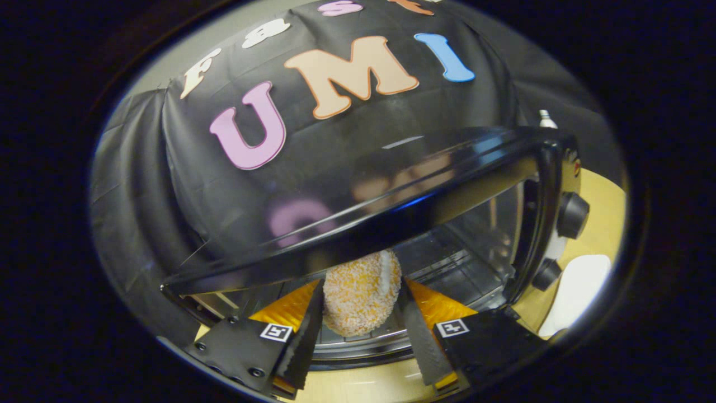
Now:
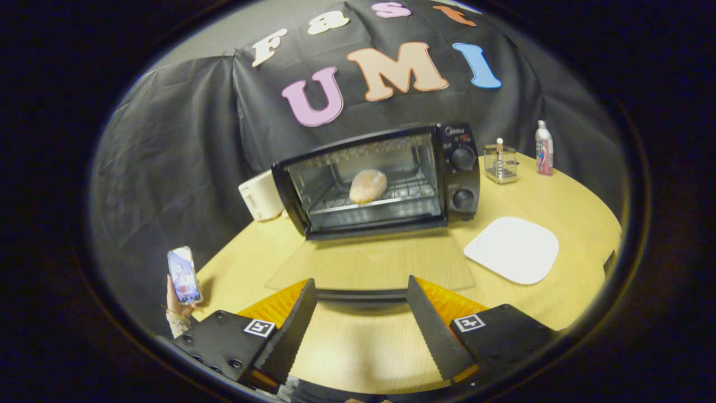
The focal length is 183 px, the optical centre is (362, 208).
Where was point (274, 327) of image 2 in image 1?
on the gripper
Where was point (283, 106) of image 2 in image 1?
[214, 146]
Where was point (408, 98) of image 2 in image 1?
[371, 108]
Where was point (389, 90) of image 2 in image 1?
[345, 101]
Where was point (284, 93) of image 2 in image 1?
[212, 128]
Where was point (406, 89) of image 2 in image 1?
[367, 96]
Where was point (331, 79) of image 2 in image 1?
[267, 99]
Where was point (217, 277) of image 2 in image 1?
out of view
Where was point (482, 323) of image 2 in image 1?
on the gripper
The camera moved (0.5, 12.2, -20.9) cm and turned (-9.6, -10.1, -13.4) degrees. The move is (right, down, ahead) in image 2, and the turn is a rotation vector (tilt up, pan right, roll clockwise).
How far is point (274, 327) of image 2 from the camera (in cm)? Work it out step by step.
Same point in image 1: it moves with the camera, so can't triangulate
Depth ≈ 6.3 cm
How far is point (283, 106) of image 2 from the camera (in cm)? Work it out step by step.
Same point in image 1: (214, 146)
Lens distortion: too large to triangulate
Depth ≈ 73.0 cm
